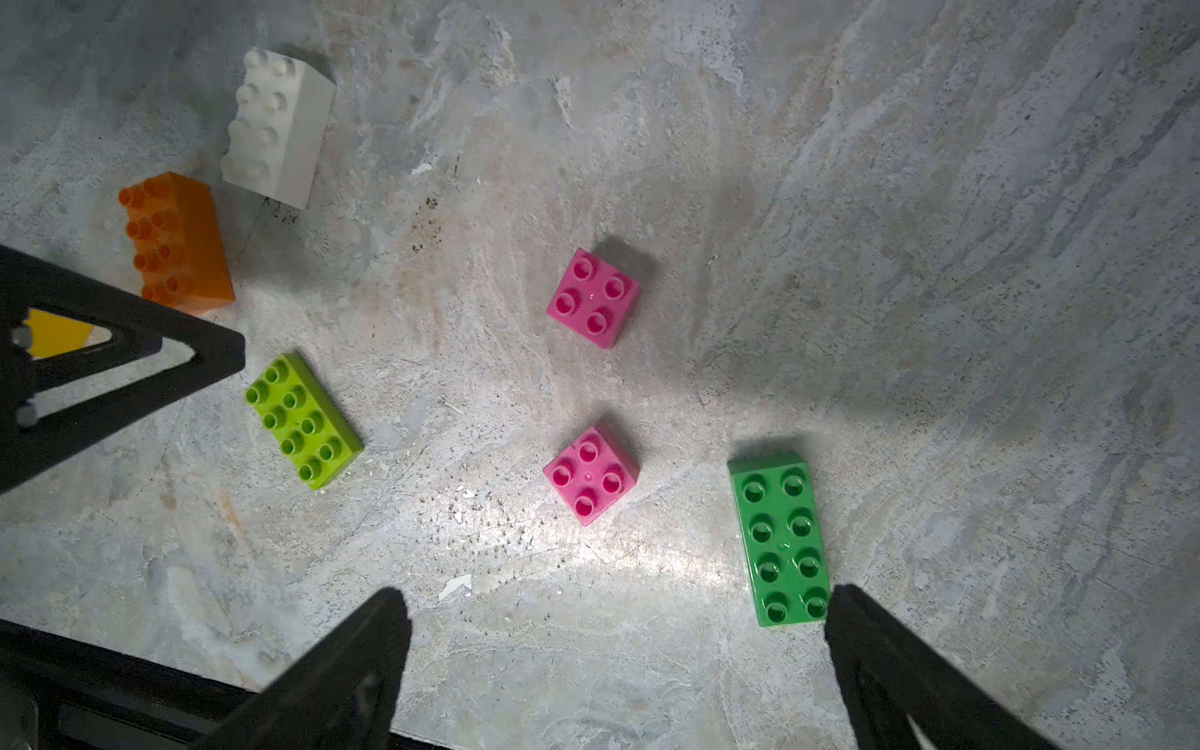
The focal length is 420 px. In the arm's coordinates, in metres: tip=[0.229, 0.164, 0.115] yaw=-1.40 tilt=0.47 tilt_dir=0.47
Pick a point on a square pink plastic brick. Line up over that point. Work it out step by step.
Square pink plastic brick: pixel (594, 470)
Where the gripper would land: (646, 478)
Gap right in the picture ~ -0.022 m
Gap up in the picture ~ 0.007 m
Picture right, in the arm's axes = (cos(yaw), sin(yaw)) = (cos(-1.40), sin(-1.40)) = (0.170, -0.985)
Picture up, in the arm's axes = (-sin(yaw), cos(yaw)) = (0.985, 0.170)
Move = gap right * picture right + gap up * picture up = -0.022 * (0.170, -0.985) + 0.007 * (0.985, 0.170) = (0.003, 0.023) m
Target = tip + move = (0.229, 0.164) + (0.003, 0.023) = (0.232, 0.187) m
Distance to move = sqrt(0.003**2 + 0.023**2) = 0.023 m
Lined up before moving (within 0.02 m)? 0.023 >= 0.02, so no
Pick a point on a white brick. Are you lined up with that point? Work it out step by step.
White brick: pixel (285, 95)
Where the gripper would land: (646, 478)
Gap right in the picture ~ -0.176 m
Gap up in the picture ~ 0.171 m
Picture right, in the arm's axes = (cos(yaw), sin(yaw)) = (cos(-1.40), sin(-1.40)) = (0.170, -0.985)
Picture up, in the arm's axes = (-sin(yaw), cos(yaw)) = (0.985, 0.170)
Move = gap right * picture right + gap up * picture up = -0.176 * (0.170, -0.985) + 0.171 * (0.985, 0.170) = (0.139, 0.202) m
Target = tip + move = (0.229, 0.164) + (0.139, 0.202) = (0.368, 0.366) m
Distance to move = sqrt(0.139**2 + 0.202**2) = 0.245 m
Lined up (within 0.02 m)? 0.245 >= 0.02, so no
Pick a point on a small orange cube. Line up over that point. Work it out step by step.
Small orange cube: pixel (172, 230)
Where the gripper would land: (646, 478)
Gap right in the picture ~ -0.243 m
Gap up in the picture ~ 0.113 m
Picture right, in the arm's axes = (cos(yaw), sin(yaw)) = (cos(-1.40), sin(-1.40)) = (0.170, -0.985)
Picture up, in the arm's axes = (-sin(yaw), cos(yaw)) = (0.985, 0.170)
Move = gap right * picture right + gap up * picture up = -0.243 * (0.170, -0.985) + 0.113 * (0.985, 0.170) = (0.070, 0.259) m
Target = tip + move = (0.229, 0.164) + (0.070, 0.259) = (0.299, 0.423) m
Distance to move = sqrt(0.070**2 + 0.259**2) = 0.268 m
Lined up before moving (within 0.02 m)? 0.268 >= 0.02, so no
